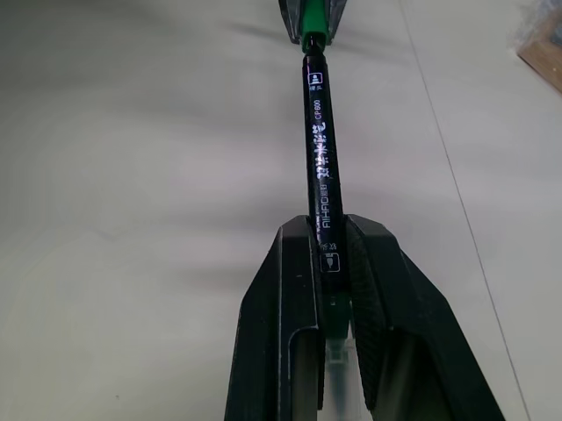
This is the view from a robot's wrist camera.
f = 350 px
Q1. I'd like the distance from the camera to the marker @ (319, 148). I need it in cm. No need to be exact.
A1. 10 cm from the camera.

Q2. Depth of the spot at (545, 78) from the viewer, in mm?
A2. It's 429 mm away.

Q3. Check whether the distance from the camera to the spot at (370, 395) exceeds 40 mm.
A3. Yes

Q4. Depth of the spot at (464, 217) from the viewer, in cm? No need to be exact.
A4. Maybe 30 cm.

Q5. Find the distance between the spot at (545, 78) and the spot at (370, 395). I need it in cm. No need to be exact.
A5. Close to 52 cm.

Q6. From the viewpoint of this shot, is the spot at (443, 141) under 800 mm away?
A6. Yes

